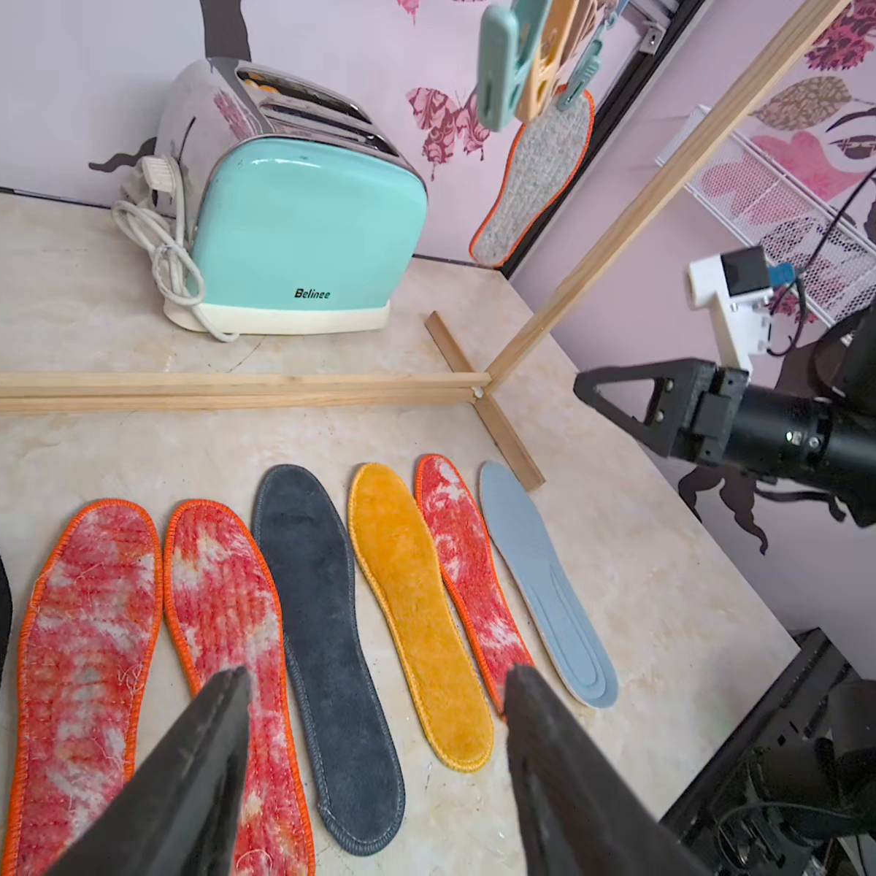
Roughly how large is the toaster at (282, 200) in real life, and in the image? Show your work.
Real span: about 25.3 cm
Endpoints: (242, 333), (318, 86)
Apparent span = sqrt((318 - 242)^2 + (333 - 86)^2) = 258 px
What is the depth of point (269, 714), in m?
0.309
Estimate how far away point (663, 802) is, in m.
0.403
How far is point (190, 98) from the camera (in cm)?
44.5
